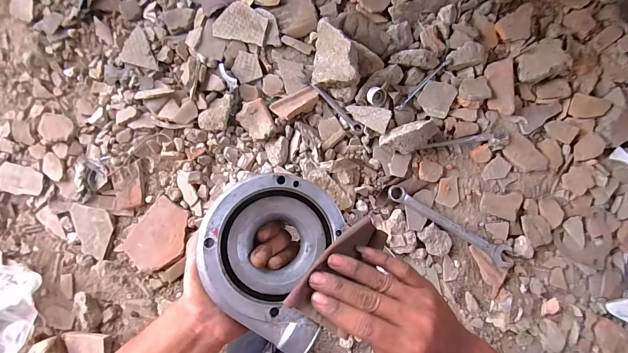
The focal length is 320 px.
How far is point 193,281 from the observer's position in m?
0.276

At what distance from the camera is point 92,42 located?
0.583 m

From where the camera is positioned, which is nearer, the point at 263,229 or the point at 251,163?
the point at 263,229

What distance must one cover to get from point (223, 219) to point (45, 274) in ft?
1.515

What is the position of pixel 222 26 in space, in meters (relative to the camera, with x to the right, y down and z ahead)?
(-0.151, -0.247, 0.547)

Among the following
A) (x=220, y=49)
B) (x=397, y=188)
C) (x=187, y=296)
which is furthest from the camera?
(x=220, y=49)

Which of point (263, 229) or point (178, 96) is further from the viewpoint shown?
point (178, 96)

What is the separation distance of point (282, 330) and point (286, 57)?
0.424 meters

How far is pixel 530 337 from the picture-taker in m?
0.453

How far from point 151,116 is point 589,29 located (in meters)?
0.720

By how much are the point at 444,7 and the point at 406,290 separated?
0.465 metres

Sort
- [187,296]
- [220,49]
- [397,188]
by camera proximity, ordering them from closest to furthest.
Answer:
[187,296] → [397,188] → [220,49]

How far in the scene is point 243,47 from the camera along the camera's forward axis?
21.46 inches

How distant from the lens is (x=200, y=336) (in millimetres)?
276

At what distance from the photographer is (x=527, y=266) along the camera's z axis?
471 millimetres

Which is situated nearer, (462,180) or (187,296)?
(187,296)

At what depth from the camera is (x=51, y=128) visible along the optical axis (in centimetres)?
56.0

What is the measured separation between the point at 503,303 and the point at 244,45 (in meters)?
0.576

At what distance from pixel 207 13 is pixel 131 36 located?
0.136 m

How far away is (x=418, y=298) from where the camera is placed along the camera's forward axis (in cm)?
26.4

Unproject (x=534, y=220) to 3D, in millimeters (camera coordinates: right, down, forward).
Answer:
(337, 67, 470)

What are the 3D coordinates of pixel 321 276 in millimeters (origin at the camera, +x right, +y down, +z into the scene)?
(6, 82, 262)

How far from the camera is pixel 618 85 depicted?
483 mm
